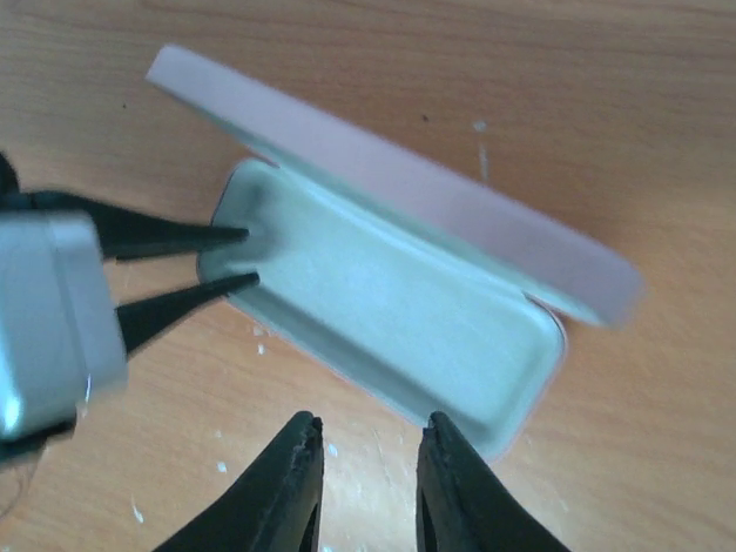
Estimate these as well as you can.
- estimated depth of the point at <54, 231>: 4.1 inches
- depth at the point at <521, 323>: 7.2 inches
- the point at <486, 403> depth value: 7.5 inches
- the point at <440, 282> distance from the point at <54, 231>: 5.4 inches
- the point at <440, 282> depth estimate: 7.7 inches
